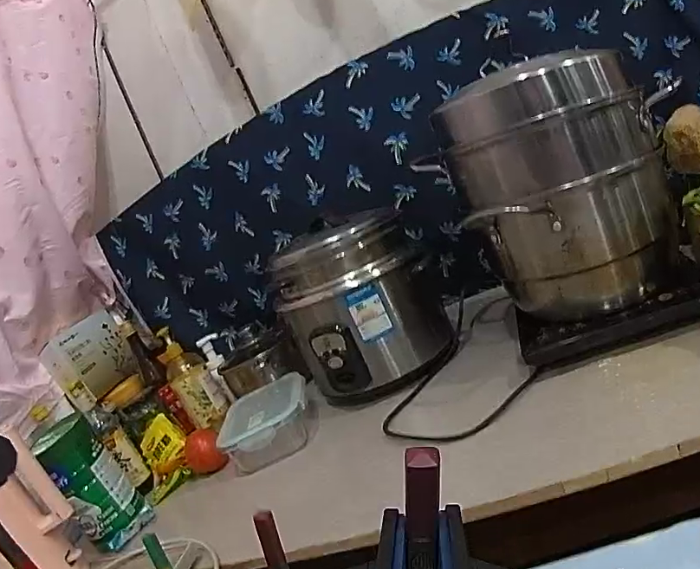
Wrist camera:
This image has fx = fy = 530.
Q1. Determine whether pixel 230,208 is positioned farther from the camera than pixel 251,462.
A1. yes

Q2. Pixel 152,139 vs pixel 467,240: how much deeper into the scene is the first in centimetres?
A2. 18.5

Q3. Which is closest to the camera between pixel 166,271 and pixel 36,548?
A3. pixel 36,548

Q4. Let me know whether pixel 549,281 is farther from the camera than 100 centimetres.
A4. no

